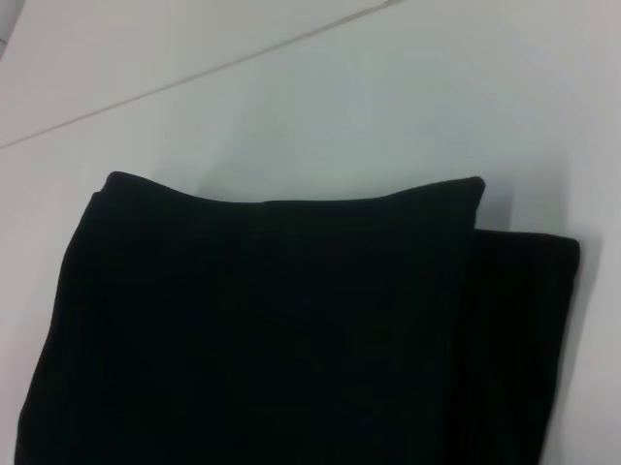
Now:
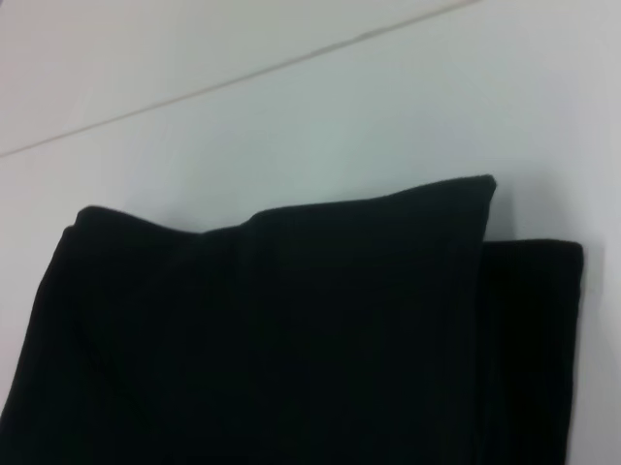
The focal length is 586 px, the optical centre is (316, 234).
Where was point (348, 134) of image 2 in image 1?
[371, 100]
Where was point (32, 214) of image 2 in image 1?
[71, 188]
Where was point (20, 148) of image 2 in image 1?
[56, 125]
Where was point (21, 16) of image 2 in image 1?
out of view
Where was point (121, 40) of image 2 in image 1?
[148, 14]
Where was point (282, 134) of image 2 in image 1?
[306, 103]
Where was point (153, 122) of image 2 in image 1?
[182, 95]
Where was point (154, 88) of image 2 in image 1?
[182, 62]
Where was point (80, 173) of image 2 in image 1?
[114, 148]
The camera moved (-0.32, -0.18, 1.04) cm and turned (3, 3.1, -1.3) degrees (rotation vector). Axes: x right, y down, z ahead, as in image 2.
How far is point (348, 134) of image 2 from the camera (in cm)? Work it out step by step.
Match in image 1: (371, 100)
Lens distortion: small
Corrected for the turn = (371, 100) rotated by (-3, -3.1, 1.3) degrees = (341, 133)
Shift in x = 341 - 348 = -7 px, too small to triangulate
Estimated depth: about 30.4 cm
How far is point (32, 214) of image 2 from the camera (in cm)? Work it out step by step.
Match in image 1: (71, 188)
Lens distortion: small
Corrected for the turn = (71, 188) rotated by (-3, -3.1, 1.3) degrees = (34, 212)
Shift in x = 34 - 32 = 2 px, too small to triangulate
Estimated depth: about 46.1 cm
